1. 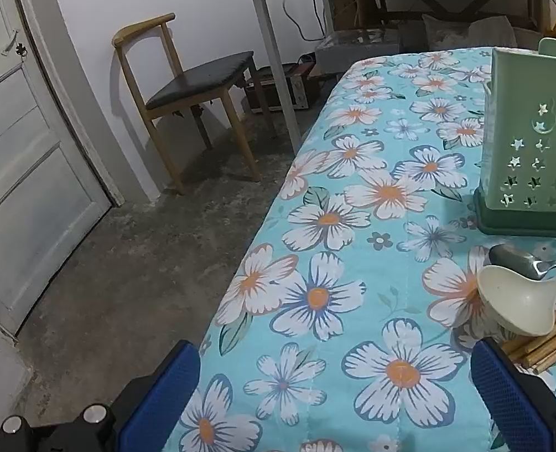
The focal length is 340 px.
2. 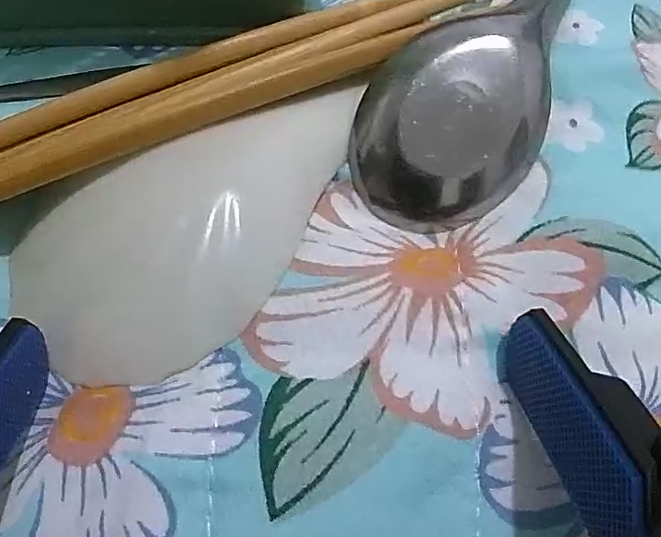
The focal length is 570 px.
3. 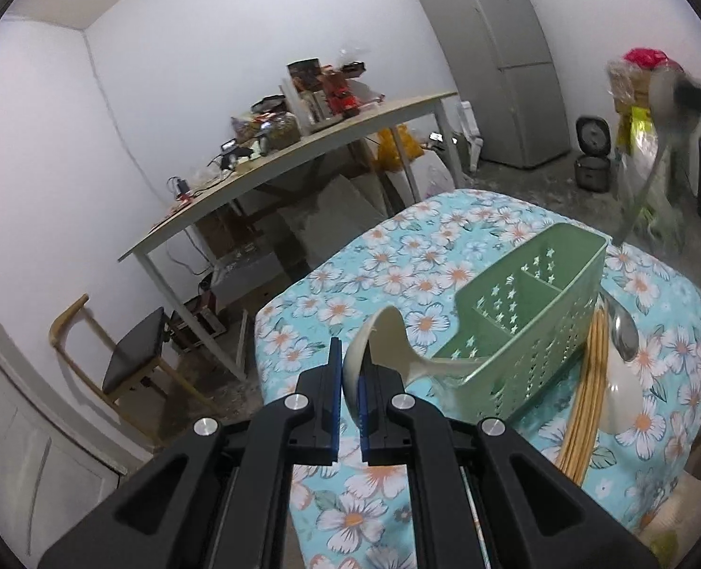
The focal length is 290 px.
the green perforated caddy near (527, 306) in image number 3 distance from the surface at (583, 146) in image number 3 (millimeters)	1835
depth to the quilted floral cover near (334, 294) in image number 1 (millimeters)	226
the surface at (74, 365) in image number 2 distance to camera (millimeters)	113
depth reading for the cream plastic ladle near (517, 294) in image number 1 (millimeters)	168
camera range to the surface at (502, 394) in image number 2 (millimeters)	116
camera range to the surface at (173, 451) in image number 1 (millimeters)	189
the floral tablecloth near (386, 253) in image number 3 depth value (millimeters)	547
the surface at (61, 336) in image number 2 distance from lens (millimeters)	116
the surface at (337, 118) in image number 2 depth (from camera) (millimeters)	147
